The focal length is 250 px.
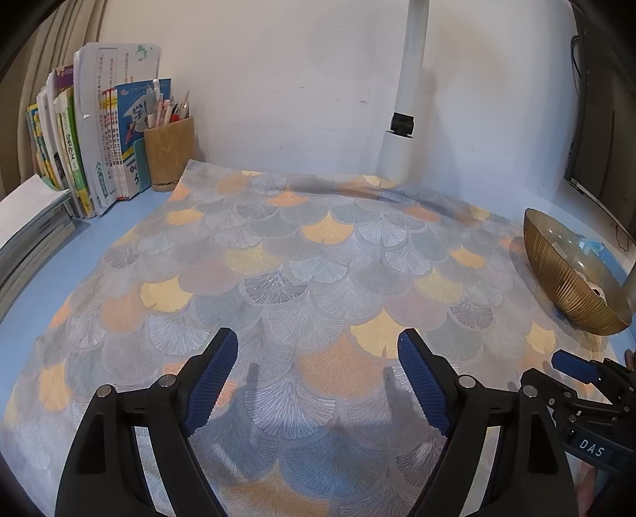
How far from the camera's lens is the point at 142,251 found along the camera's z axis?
223mm

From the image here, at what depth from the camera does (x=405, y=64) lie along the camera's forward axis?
0.733ft

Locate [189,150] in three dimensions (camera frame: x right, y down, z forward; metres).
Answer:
(-0.215, -0.199, 0.346)

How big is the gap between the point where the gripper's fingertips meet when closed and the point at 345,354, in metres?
0.045

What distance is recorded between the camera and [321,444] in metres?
0.110

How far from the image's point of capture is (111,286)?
6.92 inches

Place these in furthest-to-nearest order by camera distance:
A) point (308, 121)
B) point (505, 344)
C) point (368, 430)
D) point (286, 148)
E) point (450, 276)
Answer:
point (286, 148), point (308, 121), point (450, 276), point (505, 344), point (368, 430)

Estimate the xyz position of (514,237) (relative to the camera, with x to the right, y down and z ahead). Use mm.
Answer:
(362, -52, 333)

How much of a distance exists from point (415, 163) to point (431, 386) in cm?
40.4

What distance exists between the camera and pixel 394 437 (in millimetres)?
114

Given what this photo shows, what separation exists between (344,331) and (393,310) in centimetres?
5.1

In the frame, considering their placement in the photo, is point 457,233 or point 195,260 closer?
point 195,260

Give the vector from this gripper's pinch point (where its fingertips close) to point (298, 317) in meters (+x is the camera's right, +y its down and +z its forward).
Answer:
(-0.012, 0.004, 0.051)

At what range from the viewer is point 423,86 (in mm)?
292

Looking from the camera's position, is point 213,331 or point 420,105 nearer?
point 213,331

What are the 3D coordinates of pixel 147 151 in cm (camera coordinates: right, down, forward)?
(-28.4, -19.3, 30.8)

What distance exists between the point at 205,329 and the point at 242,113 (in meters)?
0.375

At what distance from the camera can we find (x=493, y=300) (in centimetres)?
21.3

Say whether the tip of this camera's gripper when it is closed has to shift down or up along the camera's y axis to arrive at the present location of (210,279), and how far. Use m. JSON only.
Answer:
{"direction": "up", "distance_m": 0.023}

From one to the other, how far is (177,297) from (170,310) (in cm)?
1.5

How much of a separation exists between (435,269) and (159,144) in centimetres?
43.6

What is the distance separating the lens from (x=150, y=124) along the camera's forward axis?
0.278 m

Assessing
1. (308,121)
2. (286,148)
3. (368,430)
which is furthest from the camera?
(286,148)

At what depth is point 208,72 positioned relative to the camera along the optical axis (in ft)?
1.005

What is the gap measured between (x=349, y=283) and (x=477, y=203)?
0.378m

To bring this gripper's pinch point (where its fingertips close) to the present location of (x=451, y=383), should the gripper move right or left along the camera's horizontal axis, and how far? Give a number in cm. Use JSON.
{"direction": "right", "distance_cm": 4.8}
